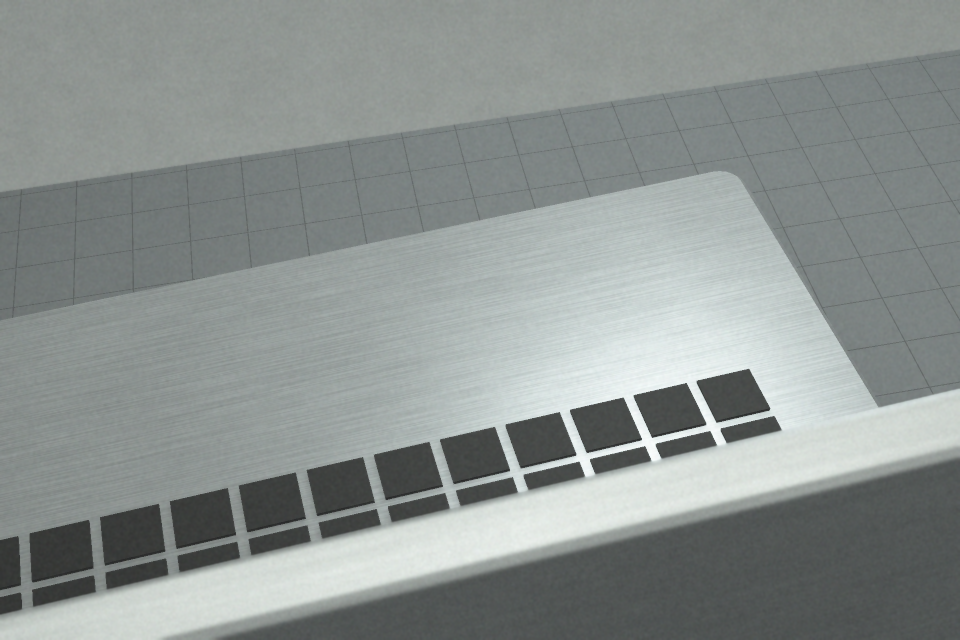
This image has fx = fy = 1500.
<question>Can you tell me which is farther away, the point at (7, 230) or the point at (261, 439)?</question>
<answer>The point at (7, 230)</answer>
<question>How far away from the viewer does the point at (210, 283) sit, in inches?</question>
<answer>~18.6 inches</answer>
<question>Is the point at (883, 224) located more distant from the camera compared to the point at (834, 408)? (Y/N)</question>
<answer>Y</answer>
